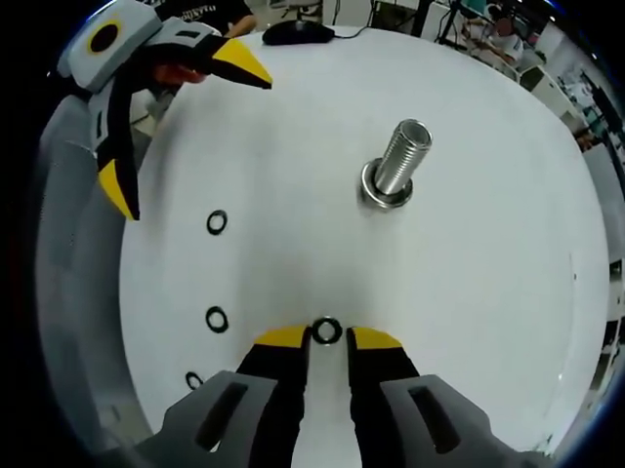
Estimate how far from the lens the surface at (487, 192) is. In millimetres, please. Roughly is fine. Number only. 143
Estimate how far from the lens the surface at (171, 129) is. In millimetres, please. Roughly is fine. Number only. 167
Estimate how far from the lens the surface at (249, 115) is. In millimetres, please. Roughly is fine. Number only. 163
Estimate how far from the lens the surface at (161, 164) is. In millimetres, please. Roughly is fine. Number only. 155
